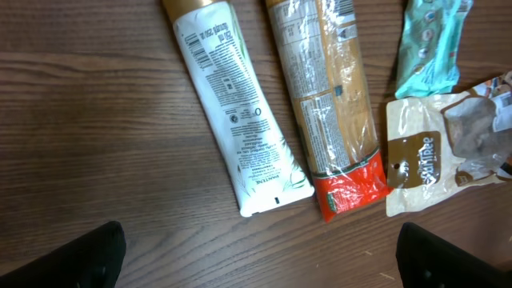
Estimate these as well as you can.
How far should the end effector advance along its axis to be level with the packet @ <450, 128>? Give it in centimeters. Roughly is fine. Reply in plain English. In the gripper's forward direction, the gap from the tips to the packet @ <450, 128> measures 22 centimeters.
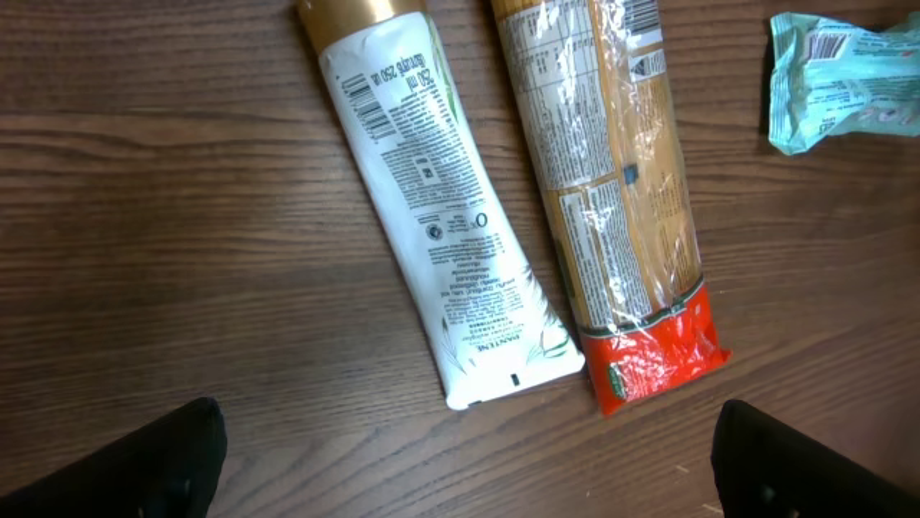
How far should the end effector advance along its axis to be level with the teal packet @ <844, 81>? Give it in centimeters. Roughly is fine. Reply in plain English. In the gripper's forward direction, the gap from the tips to the teal packet @ <844, 81> measures 23 centimeters.
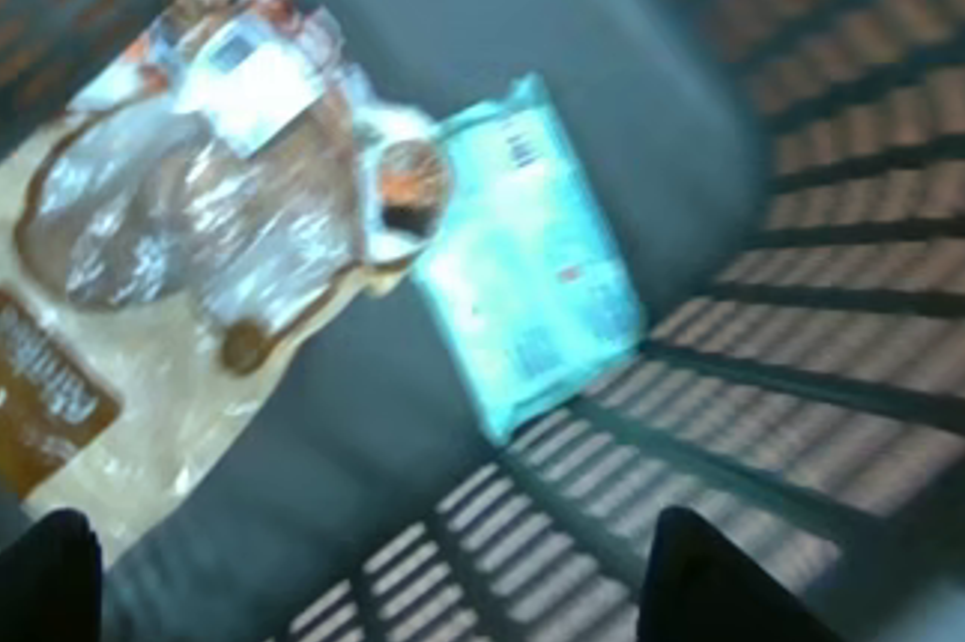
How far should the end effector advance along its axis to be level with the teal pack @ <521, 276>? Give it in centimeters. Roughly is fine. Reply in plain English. In the gripper's forward direction, the gap from the tips to the teal pack @ <521, 276> measures 27 centimeters.
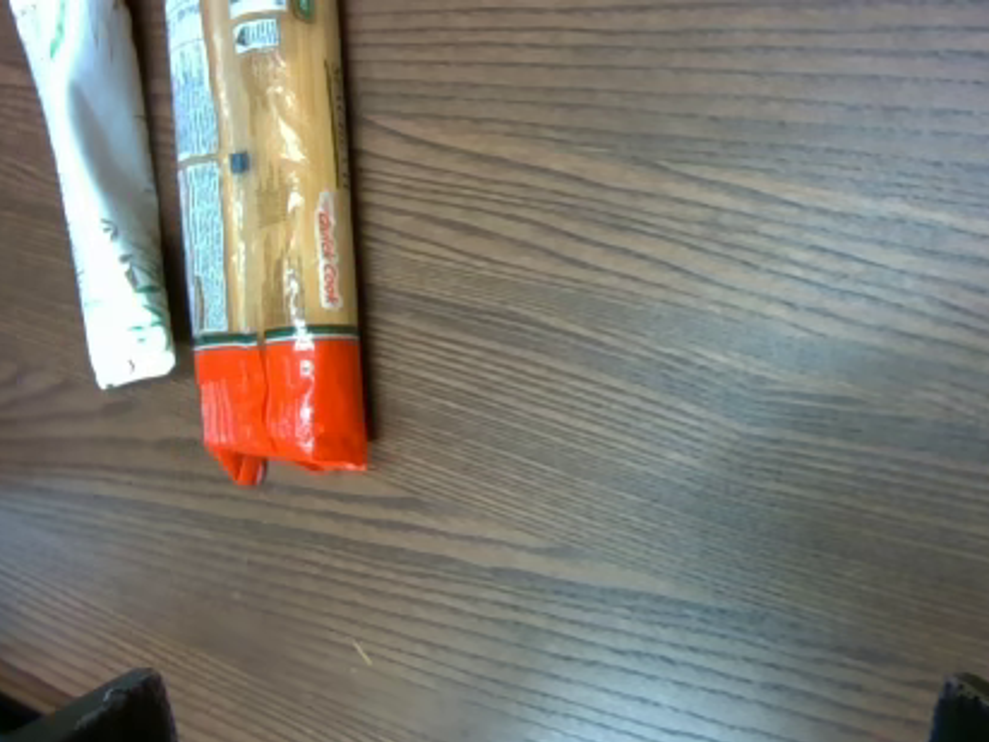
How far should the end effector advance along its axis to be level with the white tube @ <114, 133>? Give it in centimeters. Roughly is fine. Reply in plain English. In the gripper's forward direction, the gap from the tips to the white tube @ <114, 133> measures 32 centimeters.
